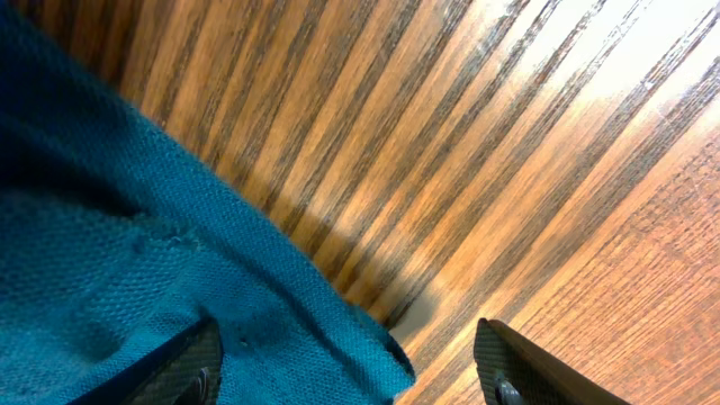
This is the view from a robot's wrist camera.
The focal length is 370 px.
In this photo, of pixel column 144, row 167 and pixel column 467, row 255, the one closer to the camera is pixel column 144, row 167.
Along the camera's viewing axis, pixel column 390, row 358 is 0.106 m out.
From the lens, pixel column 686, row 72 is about 0.081 m away.
